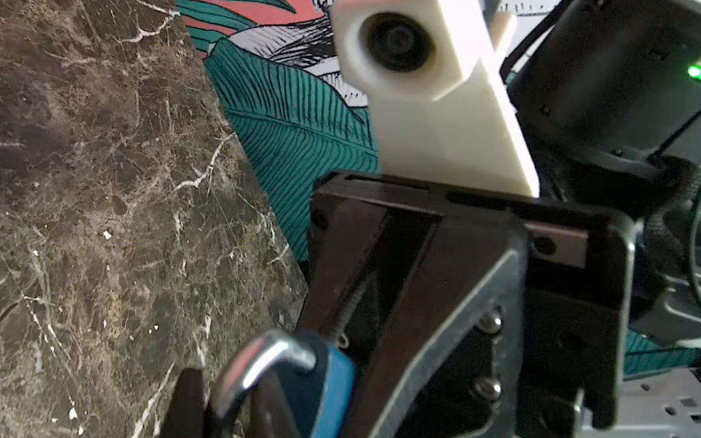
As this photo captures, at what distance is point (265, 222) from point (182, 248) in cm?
20.4

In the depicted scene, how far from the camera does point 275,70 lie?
2.118 feet

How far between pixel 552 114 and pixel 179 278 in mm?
309

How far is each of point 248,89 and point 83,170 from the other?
0.39 m

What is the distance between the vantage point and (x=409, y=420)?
0.15m

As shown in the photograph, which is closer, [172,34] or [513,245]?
[513,245]

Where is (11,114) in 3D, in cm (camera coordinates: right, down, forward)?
(-22.9, -6.4, 25.5)

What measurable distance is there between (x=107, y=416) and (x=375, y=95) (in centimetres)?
26.5

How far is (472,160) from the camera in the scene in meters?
0.16

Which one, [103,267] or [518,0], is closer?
[103,267]

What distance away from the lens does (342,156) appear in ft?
2.25

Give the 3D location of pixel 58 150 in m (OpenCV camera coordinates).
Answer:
(-0.213, -0.044, 0.288)

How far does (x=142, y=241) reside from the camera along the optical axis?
0.35 meters

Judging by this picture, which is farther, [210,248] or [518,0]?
[518,0]

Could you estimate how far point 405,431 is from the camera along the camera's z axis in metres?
0.14

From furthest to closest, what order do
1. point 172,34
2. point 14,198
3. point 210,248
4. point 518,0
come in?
1. point 518,0
2. point 172,34
3. point 210,248
4. point 14,198

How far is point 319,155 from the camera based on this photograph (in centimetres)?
68.8

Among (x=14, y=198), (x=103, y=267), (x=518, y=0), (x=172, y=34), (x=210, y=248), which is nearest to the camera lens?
(x=14, y=198)

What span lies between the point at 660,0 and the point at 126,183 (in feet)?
1.13

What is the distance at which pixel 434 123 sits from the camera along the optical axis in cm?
15.5

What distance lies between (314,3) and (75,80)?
0.38m

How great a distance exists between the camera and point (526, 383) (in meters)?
0.17

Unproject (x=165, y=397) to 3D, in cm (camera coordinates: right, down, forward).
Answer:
(-13.9, 12.5, 33.6)
